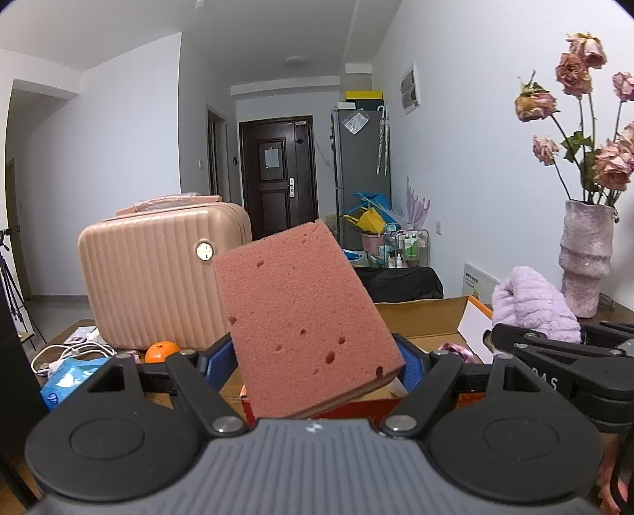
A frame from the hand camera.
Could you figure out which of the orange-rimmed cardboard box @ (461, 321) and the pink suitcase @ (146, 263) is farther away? The orange-rimmed cardboard box is the more distant one.
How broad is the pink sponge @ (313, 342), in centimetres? Just about 6.5cm.
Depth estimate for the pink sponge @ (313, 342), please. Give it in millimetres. It's roughly 124mm from the lens.
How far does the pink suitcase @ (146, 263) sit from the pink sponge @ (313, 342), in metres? Around 0.373m, point to point.
